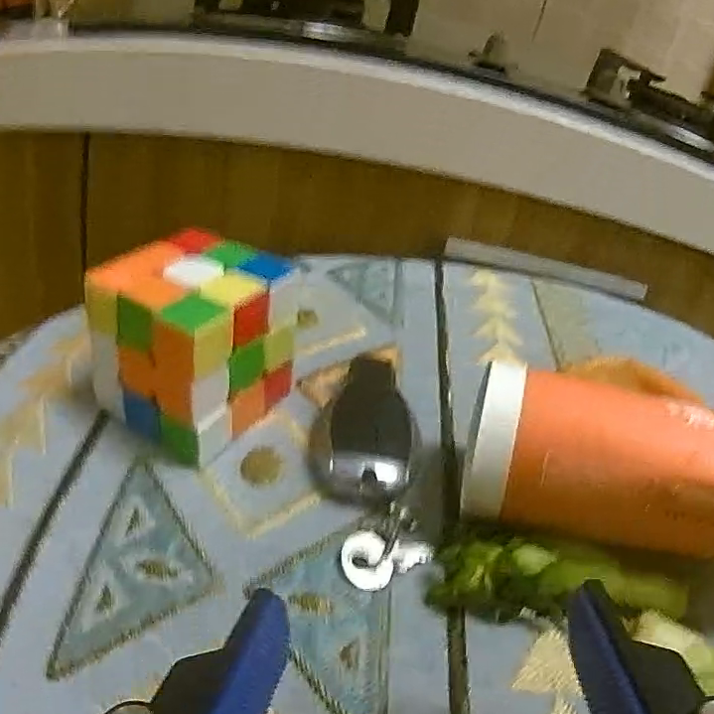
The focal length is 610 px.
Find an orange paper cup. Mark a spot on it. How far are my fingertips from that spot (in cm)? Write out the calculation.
Where the fingertips would meet: at (432, 608), depth ~ 13.1 cm
Orange paper cup: at (607, 464), depth ~ 17.0 cm
Ahead = object depth - fingertip depth = 17.0 - 13.1 = 3.9 cm
Right of the fingertips ~ 5.0 cm
Down from the fingertips ~ -3.0 cm
Straight-line distance = sqrt(ahead**2 + right**2 + down**2) = sqrt(3.9**2 + 5.0**2 + (-3.0)**2) = 7.0 cm
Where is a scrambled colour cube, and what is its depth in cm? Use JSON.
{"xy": [193, 316], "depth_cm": 16.8}
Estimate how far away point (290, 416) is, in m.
0.23
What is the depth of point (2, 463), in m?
0.17
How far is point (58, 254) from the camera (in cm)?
32.4
